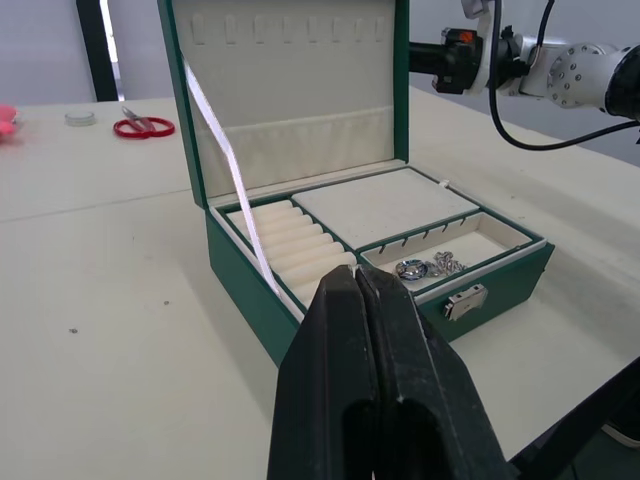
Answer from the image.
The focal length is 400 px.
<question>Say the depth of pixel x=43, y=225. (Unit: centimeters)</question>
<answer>Around 37.8 cm.</answer>
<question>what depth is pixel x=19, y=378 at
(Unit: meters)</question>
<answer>Roughly 0.241 m.</answer>
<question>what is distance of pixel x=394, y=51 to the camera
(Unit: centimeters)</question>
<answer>Looks like 37.7 cm.</answer>
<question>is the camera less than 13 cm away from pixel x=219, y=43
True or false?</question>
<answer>False.</answer>
